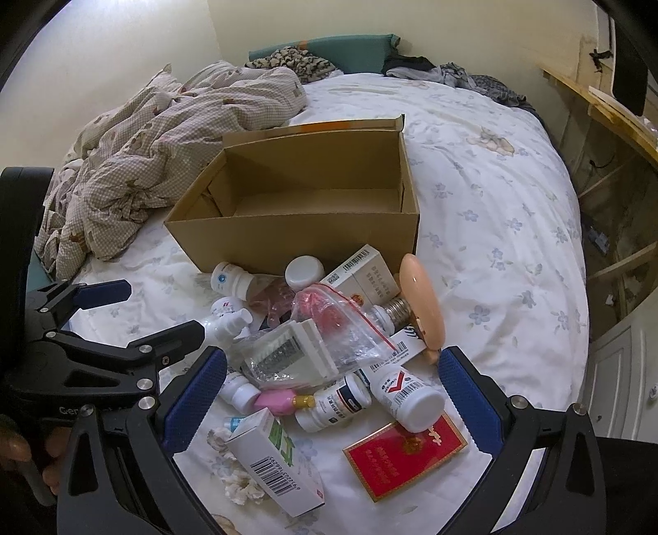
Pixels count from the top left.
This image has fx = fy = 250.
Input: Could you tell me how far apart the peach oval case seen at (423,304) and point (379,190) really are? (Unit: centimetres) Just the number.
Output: 24.1
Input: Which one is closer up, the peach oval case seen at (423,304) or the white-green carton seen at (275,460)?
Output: white-green carton
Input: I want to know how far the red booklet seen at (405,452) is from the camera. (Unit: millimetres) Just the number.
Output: 154
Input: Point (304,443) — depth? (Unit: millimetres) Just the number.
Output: 190
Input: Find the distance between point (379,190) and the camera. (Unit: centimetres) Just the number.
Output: 38.3
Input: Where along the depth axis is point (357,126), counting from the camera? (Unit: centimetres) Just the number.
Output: 46.1
